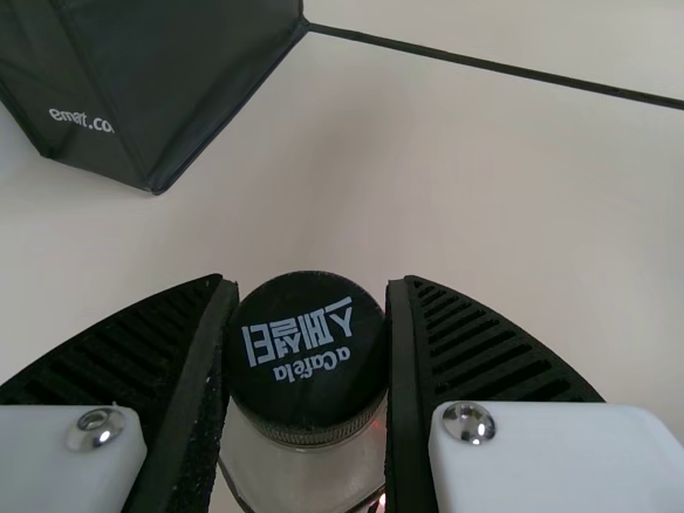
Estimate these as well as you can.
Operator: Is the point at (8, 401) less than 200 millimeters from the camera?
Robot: yes
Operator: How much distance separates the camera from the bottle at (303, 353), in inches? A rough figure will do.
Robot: 4 inches
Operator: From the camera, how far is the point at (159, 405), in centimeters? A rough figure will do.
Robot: 8 centimeters
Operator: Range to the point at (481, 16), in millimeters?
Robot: 532 millimeters
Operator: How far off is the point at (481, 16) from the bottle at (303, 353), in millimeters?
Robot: 555 millimeters
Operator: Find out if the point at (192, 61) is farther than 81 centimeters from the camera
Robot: no
